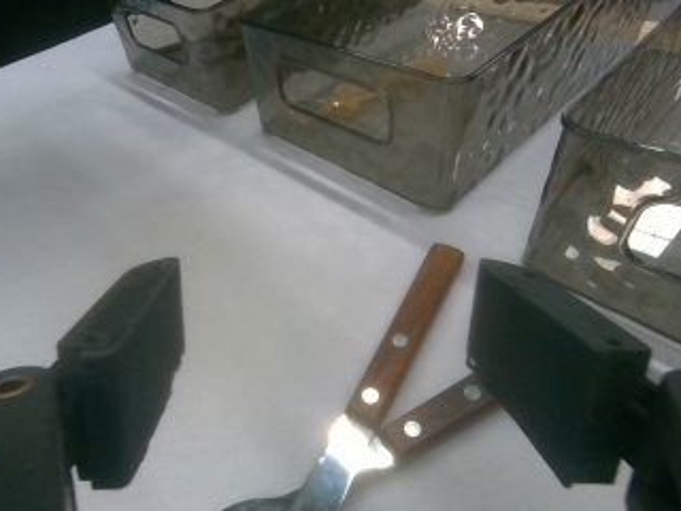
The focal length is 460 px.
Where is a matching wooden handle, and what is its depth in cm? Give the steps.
Location: (405, 335)
Endpoints: (391, 327), (421, 343)
Size in pixels = sqrt((421 - 391)**2 + (343 - 327)**2) = 34 px
Real size ~ 1.3 cm
Distance from the camera = focal length * real size / size in pixels = 460 * 1.3 / 34 = 17.6 cm
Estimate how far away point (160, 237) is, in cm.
26.6
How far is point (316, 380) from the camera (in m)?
0.19
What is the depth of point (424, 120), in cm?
21.4
